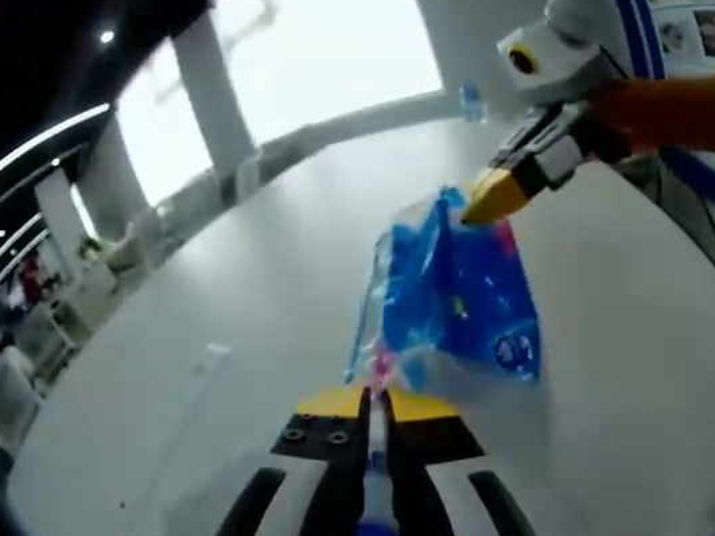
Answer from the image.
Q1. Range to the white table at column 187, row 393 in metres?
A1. About 0.25 m

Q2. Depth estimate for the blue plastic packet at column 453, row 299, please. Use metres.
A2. About 0.16 m

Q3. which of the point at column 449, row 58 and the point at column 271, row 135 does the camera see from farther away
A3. The point at column 271, row 135

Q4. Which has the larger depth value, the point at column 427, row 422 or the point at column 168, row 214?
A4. The point at column 168, row 214

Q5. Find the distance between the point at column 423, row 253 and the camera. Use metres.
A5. About 0.17 m

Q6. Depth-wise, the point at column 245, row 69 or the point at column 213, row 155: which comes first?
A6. The point at column 245, row 69

